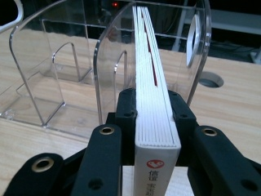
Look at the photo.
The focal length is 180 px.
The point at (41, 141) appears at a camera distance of 217 mm.
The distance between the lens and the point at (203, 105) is 269 mm.
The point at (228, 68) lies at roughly 347 mm from the camera.
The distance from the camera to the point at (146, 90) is 97 mm.
